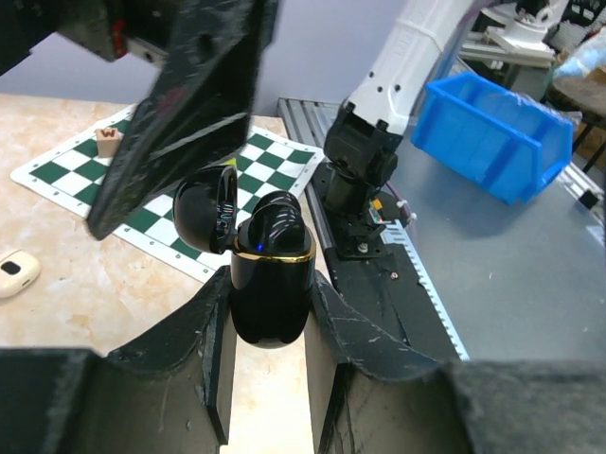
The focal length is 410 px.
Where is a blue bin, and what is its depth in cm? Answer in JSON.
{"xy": [497, 132], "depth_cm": 63.6}
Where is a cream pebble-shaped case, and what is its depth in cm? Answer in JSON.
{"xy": [9, 273], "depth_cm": 40.0}
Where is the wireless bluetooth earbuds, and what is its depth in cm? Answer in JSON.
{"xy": [276, 222], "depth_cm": 10.3}
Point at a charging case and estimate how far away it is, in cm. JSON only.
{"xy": [269, 312], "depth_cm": 10.5}
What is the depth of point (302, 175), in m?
0.637
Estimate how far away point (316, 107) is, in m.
0.814
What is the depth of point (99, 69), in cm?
70.1
